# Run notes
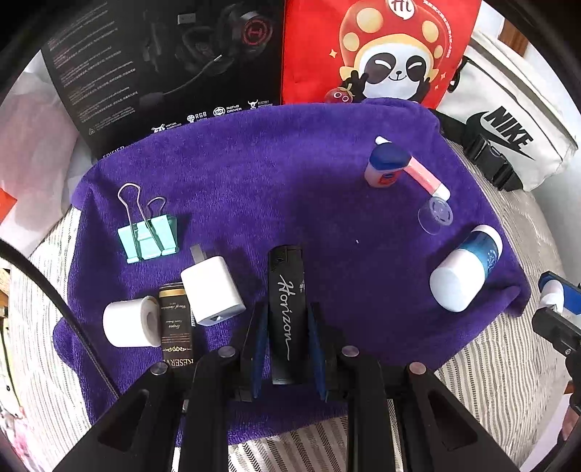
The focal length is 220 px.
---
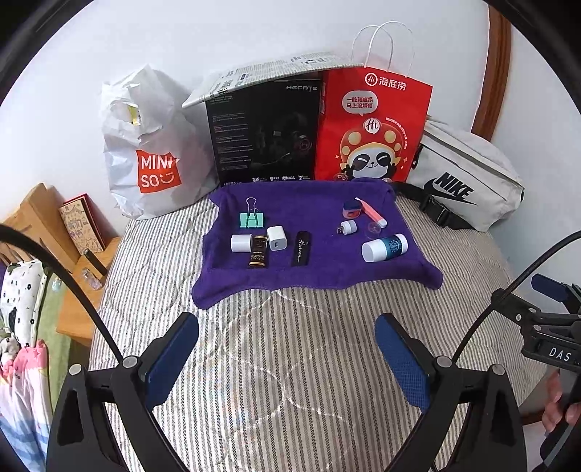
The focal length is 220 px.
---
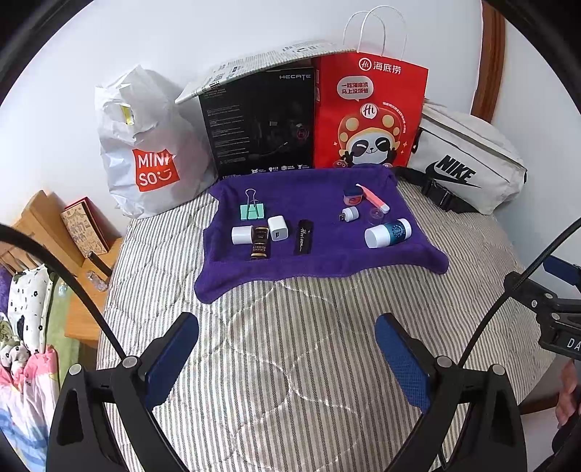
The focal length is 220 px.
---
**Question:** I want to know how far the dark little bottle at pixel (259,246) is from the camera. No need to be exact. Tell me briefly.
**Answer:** About 13 inches from the camera.

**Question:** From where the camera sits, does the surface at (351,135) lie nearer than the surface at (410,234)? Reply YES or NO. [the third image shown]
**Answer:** NO

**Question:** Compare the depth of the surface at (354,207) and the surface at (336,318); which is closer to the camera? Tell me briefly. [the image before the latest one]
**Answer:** Looks like the surface at (336,318).

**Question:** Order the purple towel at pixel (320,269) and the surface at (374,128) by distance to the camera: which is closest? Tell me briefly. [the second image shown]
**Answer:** Closer: the purple towel at pixel (320,269)

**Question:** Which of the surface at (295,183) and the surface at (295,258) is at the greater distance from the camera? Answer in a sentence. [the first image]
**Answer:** I'd go with the surface at (295,183).

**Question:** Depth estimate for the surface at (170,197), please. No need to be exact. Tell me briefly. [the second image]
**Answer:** Close to 15 inches.

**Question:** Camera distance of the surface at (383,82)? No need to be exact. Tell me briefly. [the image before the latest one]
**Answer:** Roughly 12 inches.

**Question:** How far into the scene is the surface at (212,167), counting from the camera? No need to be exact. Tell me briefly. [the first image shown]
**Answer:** Roughly 6 inches.

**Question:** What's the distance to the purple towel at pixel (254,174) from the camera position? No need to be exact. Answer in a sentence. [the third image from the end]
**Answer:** The depth is 6 inches.

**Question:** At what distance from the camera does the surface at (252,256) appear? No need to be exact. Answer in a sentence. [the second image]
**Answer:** Its depth is about 13 inches.

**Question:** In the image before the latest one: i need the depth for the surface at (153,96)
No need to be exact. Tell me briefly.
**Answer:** About 9 inches from the camera.

